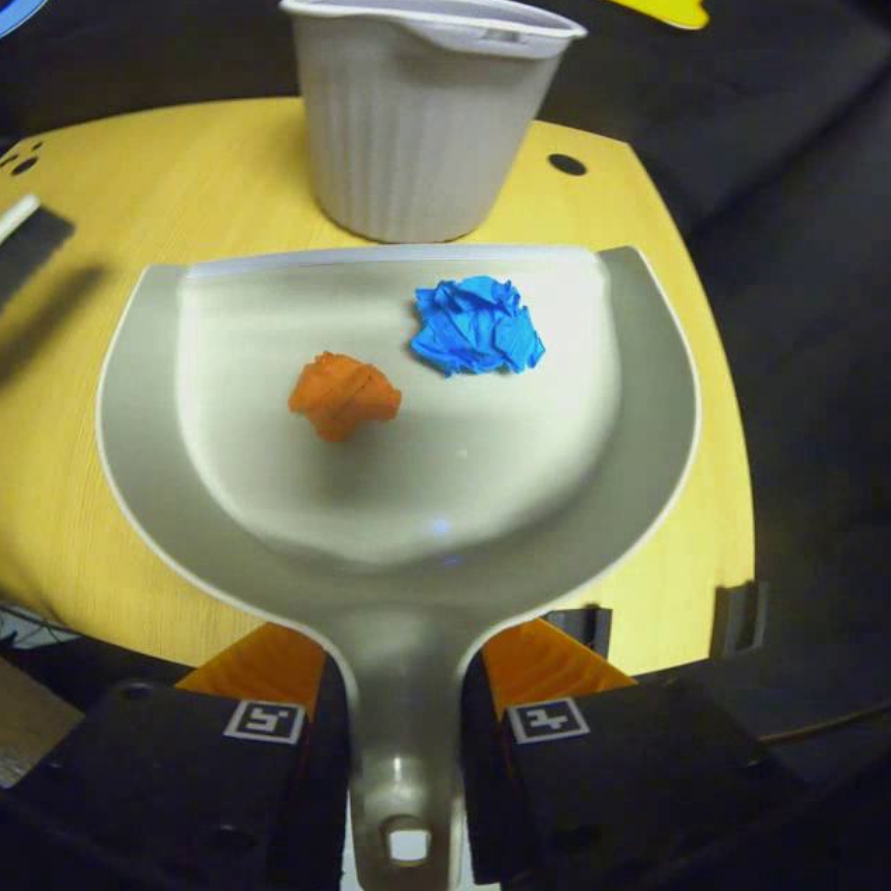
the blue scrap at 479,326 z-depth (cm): 17.8
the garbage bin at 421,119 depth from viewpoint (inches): 9.3
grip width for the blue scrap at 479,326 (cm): 4.7
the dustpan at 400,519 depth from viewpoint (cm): 16.1
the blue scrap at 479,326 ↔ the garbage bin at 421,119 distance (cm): 17.9
